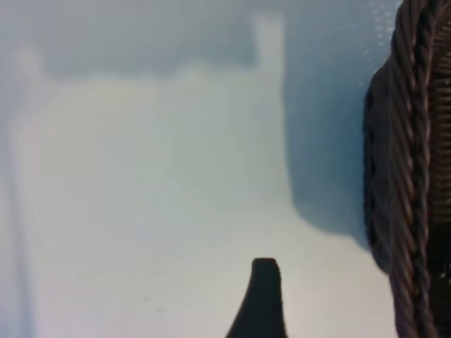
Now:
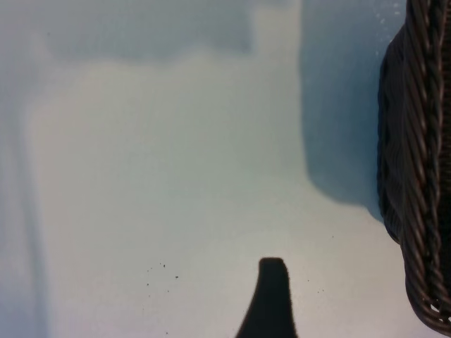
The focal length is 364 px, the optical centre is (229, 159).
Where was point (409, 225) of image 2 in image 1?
[397, 263]
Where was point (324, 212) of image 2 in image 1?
[310, 243]
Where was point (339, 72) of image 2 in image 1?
[324, 102]
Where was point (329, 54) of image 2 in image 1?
[314, 84]
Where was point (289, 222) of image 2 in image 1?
[275, 254]
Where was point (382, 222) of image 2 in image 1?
[368, 253]
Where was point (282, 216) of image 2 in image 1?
[267, 248]
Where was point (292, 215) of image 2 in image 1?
[277, 247]
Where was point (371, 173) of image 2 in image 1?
[356, 203]
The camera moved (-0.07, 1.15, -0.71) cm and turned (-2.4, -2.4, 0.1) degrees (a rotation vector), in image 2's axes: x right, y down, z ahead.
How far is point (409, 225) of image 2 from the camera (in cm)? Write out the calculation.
In image 1: (397, 263)
Lens distortion: small
Without the rotation = (397, 263) rotated by (2.4, 2.4, -0.1) degrees = (414, 248)
Shift in y = 248 - 225 = 23 px
Pixels from centre = 248 - 159 = 89 px
Depth = (focal length × move down - pixels from centre × move ahead) / shift = (364 × 1.15 - 89 × (-0.71)) / 23 = (418.6 - (-63.19)) / 23 = 481.79 / 23 = 20.9 cm
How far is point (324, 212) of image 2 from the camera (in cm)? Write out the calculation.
In image 1: (310, 243)
Lens distortion: small
Without the rotation = (310, 243) rotated by (2.4, 2.4, -0.1) degrees = (326, 228)
Shift in y = 228 - 212 = 16 px
Pixels from centre = 228 - 159 = 69 px
Depth = (focal length × move down - pixels from centre × move ahead) / shift = (364 × 1.15 - 69 × (-0.71)) / 16 = (418.6 - (-48.99)) / 16 = 467.59 / 16 = 29.2 cm
